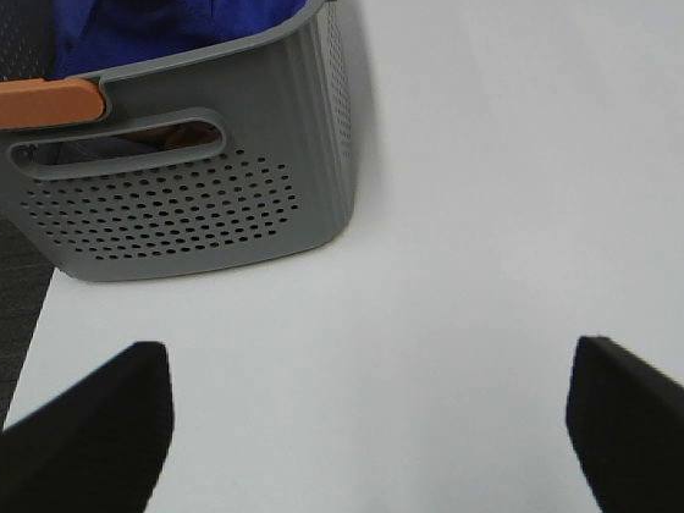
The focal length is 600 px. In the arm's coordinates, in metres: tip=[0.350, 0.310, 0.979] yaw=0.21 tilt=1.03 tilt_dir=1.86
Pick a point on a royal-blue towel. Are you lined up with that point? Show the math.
Royal-blue towel: pixel (165, 6)
Going straight down, the gripper lands: below the picture
Gap right in the picture: about -0.174 m
Gap up in the picture: about 0.378 m
Picture right, in the arm's axes = (cos(yaw), sin(yaw)) = (cos(0.21), sin(0.21)) = (0.978, 0.208)
Picture up, in the arm's axes = (-sin(yaw), cos(yaw)) = (-0.208, 0.978)
Move = gap right * picture right + gap up * picture up = -0.174 * (0.978, 0.208) + 0.378 * (-0.208, 0.978) = (-0.249, 0.333) m
New position = tip + move = (0.350, 0.310) + (-0.249, 0.333) = (0.101, 0.643) m
Distance to move = sqrt((-0.249)^2 + 0.333^2) = 0.416 m
Lined up (within 0.02 m)? 0.416 >= 0.02, so no
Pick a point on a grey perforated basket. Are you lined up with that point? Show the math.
Grey perforated basket: pixel (187, 189)
Going straight down, the gripper lands: below the picture
Gap right in the picture: about -0.129 m
Gap up in the picture: about 0.199 m
Picture right, in the arm's axes = (cos(yaw), sin(yaw)) = (cos(0.21), sin(0.21)) = (0.978, 0.208)
Picture up, in the arm's axes = (-sin(yaw), cos(yaw)) = (-0.208, 0.978)
Move = gap right * picture right + gap up * picture up = -0.129 * (0.978, 0.208) + 0.199 * (-0.208, 0.978) = (-0.168, 0.168) m
New position = tip + move = (0.350, 0.310) + (-0.168, 0.168) = (0.182, 0.478) m
Distance to move = sqrt((-0.168)^2 + 0.168^2) = 0.238 m
Lined up (within 0.02 m)? 0.238 >= 0.02, so no
